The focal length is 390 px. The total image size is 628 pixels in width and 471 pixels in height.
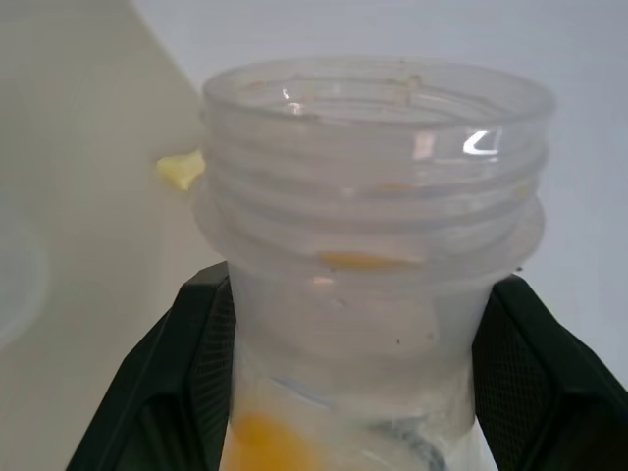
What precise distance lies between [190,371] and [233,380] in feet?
0.064

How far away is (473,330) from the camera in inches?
2.94

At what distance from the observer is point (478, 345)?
0.246ft

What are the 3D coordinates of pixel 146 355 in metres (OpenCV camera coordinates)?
(-0.026, 0.019, 0.061)

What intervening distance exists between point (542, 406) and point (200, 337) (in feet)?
0.184

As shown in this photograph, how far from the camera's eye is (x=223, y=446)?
70mm

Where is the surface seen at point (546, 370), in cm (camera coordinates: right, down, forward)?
(3.8, 2.1, 6.1)

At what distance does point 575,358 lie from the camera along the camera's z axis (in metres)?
0.061

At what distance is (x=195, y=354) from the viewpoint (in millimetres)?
61

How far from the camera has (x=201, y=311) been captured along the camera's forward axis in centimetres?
6.7

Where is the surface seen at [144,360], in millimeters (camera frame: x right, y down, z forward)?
(-26, 20, 61)

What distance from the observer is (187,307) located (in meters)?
0.068

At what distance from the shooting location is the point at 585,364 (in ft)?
0.197

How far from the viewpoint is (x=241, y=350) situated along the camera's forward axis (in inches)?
3.07
